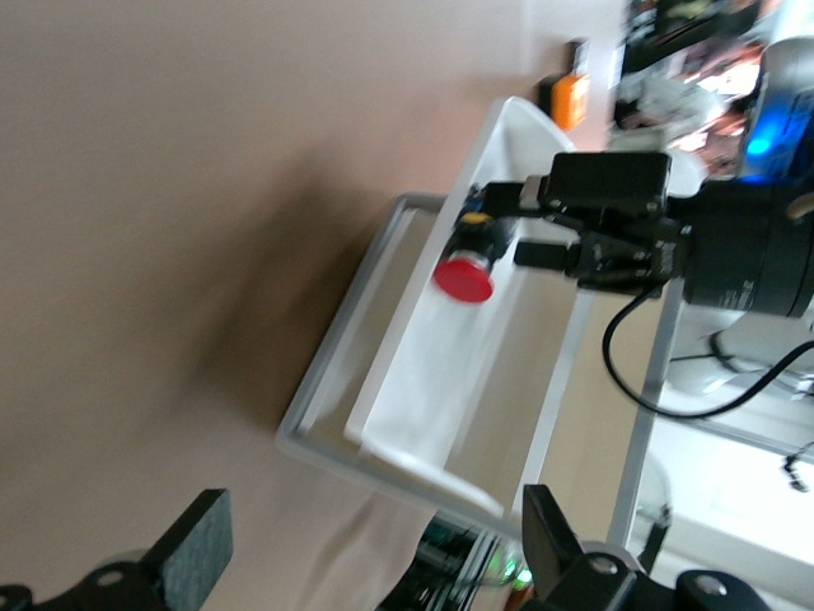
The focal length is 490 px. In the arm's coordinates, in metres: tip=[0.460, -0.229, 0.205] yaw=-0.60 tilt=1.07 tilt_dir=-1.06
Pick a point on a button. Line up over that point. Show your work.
Button: at (473, 257)
Going straight down, the gripper lands at: (50, 337)
Error right in the picture ≈ 0.168 m
Error up in the picture ≈ 0.019 m
Picture right, in the arm's axes = (cos(yaw), sin(yaw)) = (cos(-0.60), sin(-0.60)) = (0.825, -0.565)
Picture up, in the arm's axes = (-sin(yaw), cos(yaw)) = (0.565, 0.825)
Move = error right × picture right + error up × picture up = 0.168 × (0.825, -0.565) + 0.019 × (0.565, 0.825) = (0.149, -0.079) m
New position = tip + move = (0.460, -0.229) + (0.149, -0.079) = (0.609, -0.308) m
Length of the move = √(0.149² + (-0.079)²) = 0.169 m
Already lined up (within 0.02 m)? 0.169 ≥ 0.02, so no
